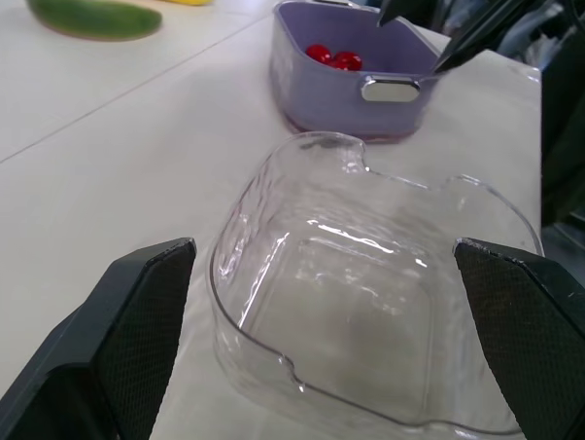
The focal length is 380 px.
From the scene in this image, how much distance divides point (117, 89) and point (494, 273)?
0.36 m

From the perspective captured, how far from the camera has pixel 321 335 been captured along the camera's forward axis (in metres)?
0.22

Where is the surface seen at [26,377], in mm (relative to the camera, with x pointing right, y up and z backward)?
(-38, -22, -54)

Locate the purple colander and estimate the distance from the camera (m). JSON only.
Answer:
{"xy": [340, 80], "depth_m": 0.298}

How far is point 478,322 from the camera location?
9.1 centimetres

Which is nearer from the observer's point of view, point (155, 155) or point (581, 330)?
point (581, 330)

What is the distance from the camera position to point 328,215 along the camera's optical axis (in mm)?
290

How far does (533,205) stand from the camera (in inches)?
13.80

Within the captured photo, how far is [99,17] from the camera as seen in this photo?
398mm

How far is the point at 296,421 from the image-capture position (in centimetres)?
18.8

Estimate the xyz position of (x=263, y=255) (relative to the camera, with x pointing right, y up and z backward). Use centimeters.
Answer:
(-1.9, -2.3, -25.0)

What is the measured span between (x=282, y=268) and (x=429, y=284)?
10.3 centimetres

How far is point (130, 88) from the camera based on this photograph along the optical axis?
357 mm

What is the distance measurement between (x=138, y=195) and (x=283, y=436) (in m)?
0.18

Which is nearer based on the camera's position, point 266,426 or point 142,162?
point 266,426

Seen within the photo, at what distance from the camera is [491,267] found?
0.09 metres

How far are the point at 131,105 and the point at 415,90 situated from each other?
246 millimetres

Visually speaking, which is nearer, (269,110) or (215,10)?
(269,110)
